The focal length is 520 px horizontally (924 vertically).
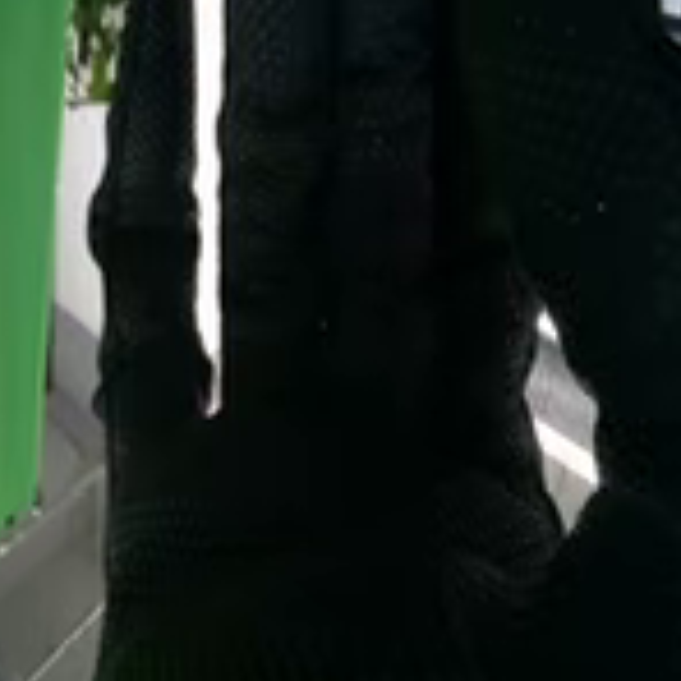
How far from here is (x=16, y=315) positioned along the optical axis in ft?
3.448

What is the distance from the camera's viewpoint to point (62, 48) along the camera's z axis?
96.3 cm

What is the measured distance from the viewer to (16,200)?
0.979 m

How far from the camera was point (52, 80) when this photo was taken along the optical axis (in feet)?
3.167

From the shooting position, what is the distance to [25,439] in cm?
115.5

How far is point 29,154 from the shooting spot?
3.194ft
